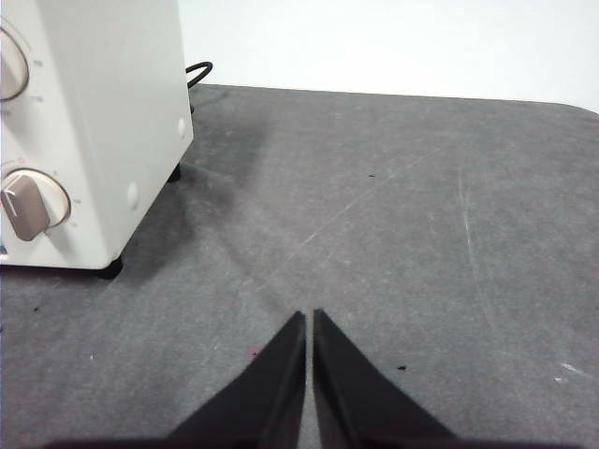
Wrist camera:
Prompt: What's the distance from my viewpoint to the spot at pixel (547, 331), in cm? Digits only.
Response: 27.9

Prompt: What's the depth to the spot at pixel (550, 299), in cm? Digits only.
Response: 30.5

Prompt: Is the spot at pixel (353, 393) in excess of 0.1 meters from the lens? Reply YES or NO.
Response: NO

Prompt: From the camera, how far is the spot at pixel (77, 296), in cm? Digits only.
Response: 28.3

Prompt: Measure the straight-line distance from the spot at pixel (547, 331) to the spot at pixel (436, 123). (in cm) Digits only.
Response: 37.6

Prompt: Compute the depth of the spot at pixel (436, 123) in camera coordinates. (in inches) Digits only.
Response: 23.2

